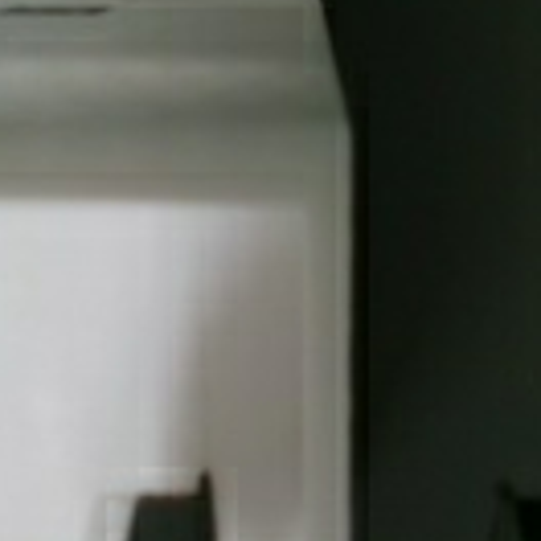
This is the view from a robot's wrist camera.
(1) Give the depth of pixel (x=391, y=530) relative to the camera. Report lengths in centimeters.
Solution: It's about 19.9 centimeters away.
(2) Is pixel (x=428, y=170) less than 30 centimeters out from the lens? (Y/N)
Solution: Y
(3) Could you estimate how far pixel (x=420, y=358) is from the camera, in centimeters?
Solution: The depth is 18.9 centimeters.
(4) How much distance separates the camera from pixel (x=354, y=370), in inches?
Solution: About 7.5 inches.
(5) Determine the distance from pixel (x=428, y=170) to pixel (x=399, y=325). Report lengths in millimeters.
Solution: Roughly 27 millimeters.
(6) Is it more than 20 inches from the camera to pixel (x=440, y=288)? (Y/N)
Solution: N
